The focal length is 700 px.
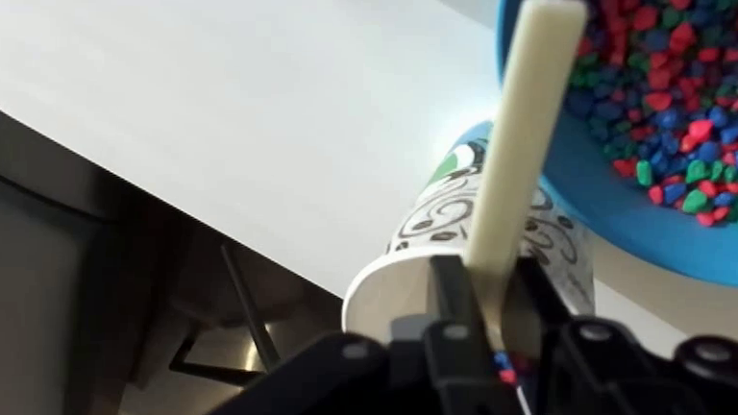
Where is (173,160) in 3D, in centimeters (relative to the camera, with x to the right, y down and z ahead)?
(-10.7, -2.5, 38.5)

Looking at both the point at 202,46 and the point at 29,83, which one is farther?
the point at 29,83

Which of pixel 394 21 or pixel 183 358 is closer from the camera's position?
pixel 394 21

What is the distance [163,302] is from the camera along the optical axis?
1791 mm

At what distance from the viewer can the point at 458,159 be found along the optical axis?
27.6 centimetres

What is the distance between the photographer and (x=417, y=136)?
0.328 meters

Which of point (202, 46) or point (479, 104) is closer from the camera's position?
point (479, 104)

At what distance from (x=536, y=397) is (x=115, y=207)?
0.820 m

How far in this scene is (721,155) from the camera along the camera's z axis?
248 millimetres

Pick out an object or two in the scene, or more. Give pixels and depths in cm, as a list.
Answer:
- white spoon (525, 124): 13.7 cm

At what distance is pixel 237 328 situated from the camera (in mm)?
1789

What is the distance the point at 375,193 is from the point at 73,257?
2.279 feet

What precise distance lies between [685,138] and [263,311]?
1.558 meters

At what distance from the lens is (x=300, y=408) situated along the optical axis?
0.340 feet

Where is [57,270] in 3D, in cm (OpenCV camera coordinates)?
(-42.3, 8.5, 94.5)

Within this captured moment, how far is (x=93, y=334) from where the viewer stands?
1.084m

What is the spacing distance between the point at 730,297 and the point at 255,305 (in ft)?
4.805

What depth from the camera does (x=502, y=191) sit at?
0.481 feet
